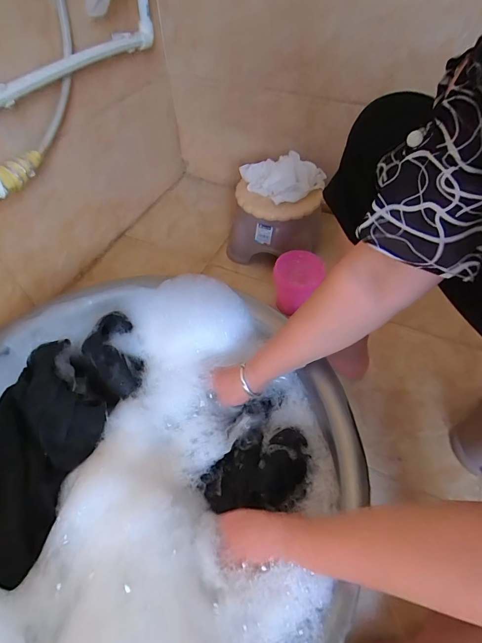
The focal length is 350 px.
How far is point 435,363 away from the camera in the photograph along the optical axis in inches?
26.34

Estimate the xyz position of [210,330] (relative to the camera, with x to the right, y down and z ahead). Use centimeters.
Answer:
(-4.6, 1.4, 52.4)

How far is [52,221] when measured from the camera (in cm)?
71.4

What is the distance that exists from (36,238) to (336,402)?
646 mm

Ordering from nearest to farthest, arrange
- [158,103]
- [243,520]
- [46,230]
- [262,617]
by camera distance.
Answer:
[262,617]
[243,520]
[46,230]
[158,103]

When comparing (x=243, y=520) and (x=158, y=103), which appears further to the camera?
(x=158, y=103)

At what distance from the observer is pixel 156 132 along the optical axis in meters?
0.935

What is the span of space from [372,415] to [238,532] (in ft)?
1.109

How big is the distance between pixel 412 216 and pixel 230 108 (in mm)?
819

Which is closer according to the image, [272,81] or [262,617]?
[262,617]

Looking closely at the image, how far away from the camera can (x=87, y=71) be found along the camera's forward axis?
0.645 meters

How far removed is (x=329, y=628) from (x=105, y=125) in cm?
93.4

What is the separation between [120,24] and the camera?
29.14 inches

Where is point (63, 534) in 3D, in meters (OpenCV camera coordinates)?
(-0.177, 0.213, 0.347)

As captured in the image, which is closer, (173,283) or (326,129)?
(173,283)

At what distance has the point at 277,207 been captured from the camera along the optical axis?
73.4cm

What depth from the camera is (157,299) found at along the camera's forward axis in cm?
54.2

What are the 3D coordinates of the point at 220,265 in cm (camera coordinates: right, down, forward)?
(-4.8, -13.4, 83.9)

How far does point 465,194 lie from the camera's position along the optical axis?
242 mm

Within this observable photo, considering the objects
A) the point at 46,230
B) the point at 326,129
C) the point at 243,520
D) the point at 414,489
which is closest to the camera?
the point at 243,520

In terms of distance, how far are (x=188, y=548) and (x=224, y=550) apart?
0.124 ft

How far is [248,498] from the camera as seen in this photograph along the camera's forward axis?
39.9cm

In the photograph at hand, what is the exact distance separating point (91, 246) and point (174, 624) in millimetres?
759
